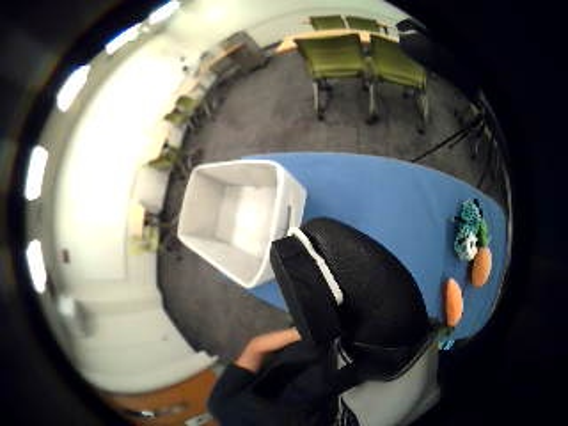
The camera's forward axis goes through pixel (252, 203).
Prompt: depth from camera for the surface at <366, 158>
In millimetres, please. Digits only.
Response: 278

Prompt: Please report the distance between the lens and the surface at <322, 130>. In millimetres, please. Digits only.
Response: 1081

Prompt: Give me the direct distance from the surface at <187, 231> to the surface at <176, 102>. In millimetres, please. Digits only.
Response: 2460

